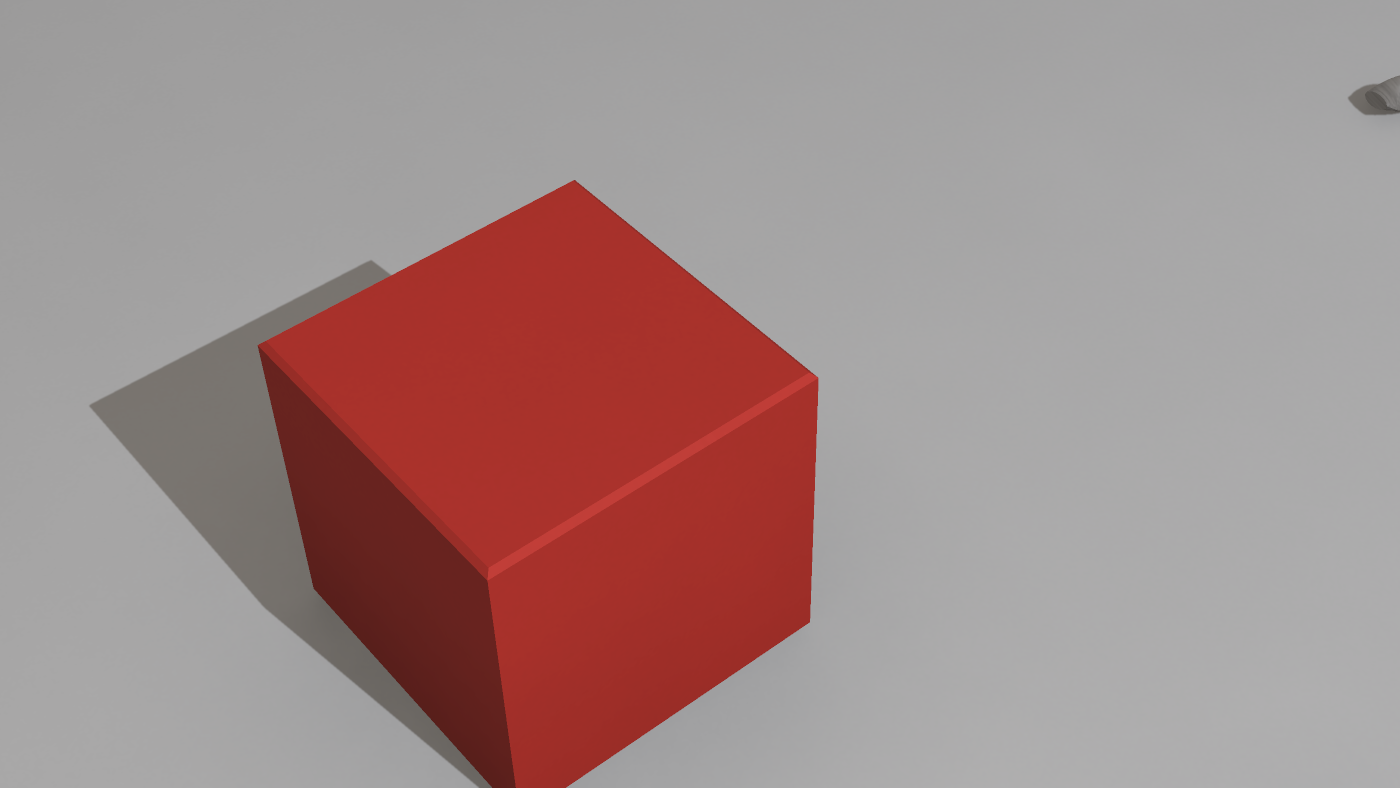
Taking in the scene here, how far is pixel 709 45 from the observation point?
0.403 m

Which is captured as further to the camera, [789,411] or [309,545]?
[309,545]

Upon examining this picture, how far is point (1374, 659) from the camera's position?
29.8 centimetres

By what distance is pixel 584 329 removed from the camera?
27.3 centimetres

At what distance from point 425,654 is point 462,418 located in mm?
36

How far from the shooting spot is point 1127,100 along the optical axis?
1.275ft

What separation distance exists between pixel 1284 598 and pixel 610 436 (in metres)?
0.109

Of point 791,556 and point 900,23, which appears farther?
point 900,23

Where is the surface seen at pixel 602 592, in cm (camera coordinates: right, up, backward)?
(-1.2, -2.5, -26.3)

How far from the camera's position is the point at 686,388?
266mm

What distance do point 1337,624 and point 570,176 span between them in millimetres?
154

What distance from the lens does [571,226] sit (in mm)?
288

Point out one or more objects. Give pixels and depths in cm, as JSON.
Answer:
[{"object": "cube", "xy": [550, 484], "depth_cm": 25.4}]

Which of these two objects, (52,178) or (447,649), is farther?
(52,178)

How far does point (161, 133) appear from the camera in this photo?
0.386m

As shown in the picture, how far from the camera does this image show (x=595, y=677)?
0.896 ft

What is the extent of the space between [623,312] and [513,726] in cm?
5.5

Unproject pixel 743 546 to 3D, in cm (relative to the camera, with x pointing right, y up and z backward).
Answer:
(0.6, -2.0, -27.9)
